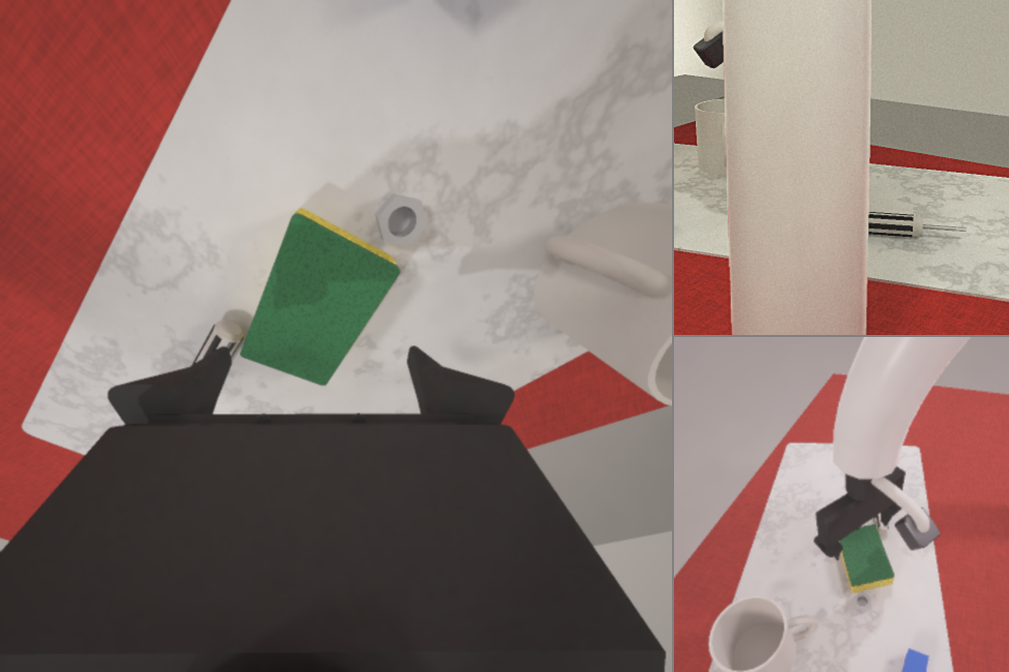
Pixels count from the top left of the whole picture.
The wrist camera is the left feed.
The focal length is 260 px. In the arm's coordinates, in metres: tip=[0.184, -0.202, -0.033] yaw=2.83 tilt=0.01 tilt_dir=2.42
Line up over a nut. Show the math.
Nut: pixel (411, 227)
Where the gripper would land: (321, 321)
Gap right in the image: about 0.056 m
Gap up in the image: about 0.054 m
Image right, in the arm's axes = (cos(yaw), sin(yaw)) = (cos(2.83), sin(2.83)) = (-0.952, 0.307)
Image up, in the arm's axes = (-sin(yaw), cos(yaw)) = (-0.307, -0.952)
Move = gap right * image right + gap up * image up = 0.056 * (-0.952, 0.307) + 0.054 * (-0.307, -0.952) = (-0.070, -0.034) m
Goal = tip + move = (0.184, -0.202) + (-0.070, -0.034) = (0.114, -0.236) m
Distance to move = sqrt((-0.070)^2 + (-0.034)^2) = 0.078 m
Already lined up (within 0.02 m)? 0.078 >= 0.02, so no
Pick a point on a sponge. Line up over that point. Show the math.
Sponge: pixel (317, 299)
Where the gripper would land: (321, 321)
Gap right in the image: about -0.003 m
Gap up in the image: about 0.015 m
Image right, in the arm's axes = (cos(yaw), sin(yaw)) = (cos(2.83), sin(2.83)) = (-0.952, 0.307)
Image up, in the arm's axes = (-sin(yaw), cos(yaw)) = (-0.307, -0.952)
Move = gap right * image right + gap up * image up = -0.003 * (-0.952, 0.307) + 0.015 * (-0.307, -0.952) = (-0.002, -0.015) m
Goal = tip + move = (0.184, -0.202) + (-0.002, -0.015) = (0.182, -0.217) m
Distance to move = sqrt((-0.002)^2 + (-0.015)^2) = 0.015 m
Already lined up (within 0.02 m)? 0.015 < 0.02, so yes
